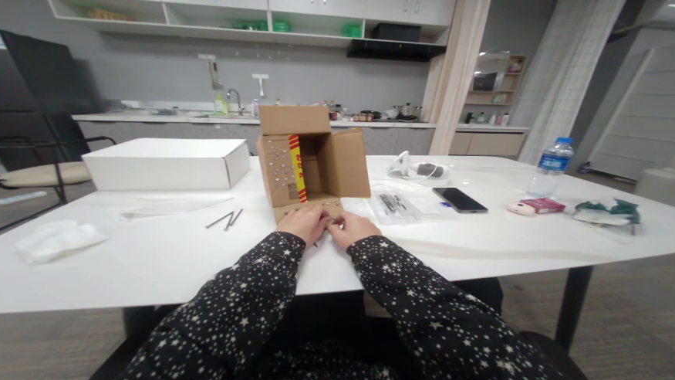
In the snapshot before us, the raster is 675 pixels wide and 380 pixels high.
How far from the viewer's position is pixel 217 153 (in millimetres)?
685

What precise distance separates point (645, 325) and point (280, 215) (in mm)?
1773

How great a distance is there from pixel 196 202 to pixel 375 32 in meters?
2.428

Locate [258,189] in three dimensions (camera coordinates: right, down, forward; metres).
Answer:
(-0.233, -0.004, 0.737)

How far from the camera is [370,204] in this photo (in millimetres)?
635

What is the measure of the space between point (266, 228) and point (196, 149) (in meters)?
0.390

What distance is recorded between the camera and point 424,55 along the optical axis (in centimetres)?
224.2

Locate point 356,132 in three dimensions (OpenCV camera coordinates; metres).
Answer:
(0.041, -0.161, 0.493)

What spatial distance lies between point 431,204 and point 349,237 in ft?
1.042

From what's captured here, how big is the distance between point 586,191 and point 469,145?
8.546 feet

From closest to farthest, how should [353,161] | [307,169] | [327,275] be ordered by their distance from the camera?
[327,275] < [353,161] < [307,169]

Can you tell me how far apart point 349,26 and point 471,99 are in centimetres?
177.9

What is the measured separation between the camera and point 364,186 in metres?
0.522

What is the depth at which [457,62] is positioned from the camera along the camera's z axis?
1.928 m

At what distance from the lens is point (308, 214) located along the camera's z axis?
0.448m

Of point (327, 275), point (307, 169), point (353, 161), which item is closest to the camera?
point (327, 275)

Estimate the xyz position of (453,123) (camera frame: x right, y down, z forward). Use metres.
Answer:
(1.090, -0.835, 2.153)

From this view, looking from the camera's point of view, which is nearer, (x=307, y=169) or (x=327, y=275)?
(x=327, y=275)

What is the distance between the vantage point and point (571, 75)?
2186 mm

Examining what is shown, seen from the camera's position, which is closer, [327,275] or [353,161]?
[327,275]

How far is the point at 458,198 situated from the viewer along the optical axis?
2.228 feet

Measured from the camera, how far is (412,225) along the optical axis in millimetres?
532
